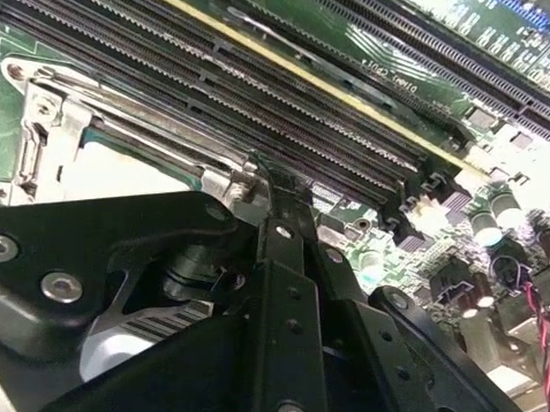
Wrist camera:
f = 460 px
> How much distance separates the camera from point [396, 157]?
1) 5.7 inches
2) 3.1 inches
1
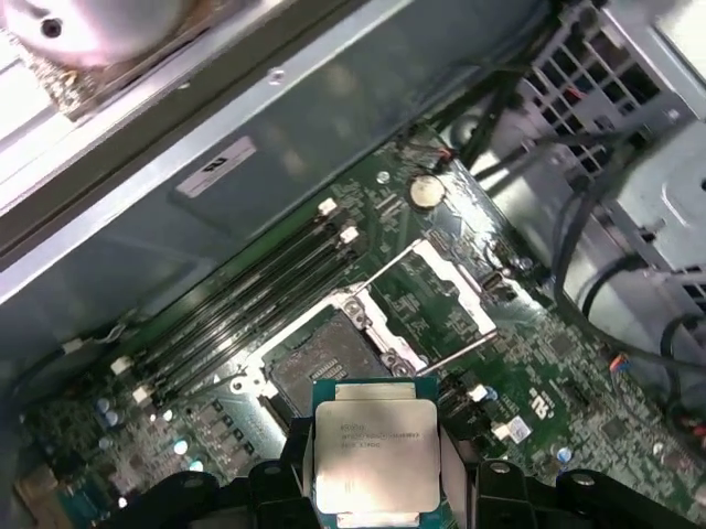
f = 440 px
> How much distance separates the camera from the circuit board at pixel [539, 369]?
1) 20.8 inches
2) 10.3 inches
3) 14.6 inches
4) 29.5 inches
2
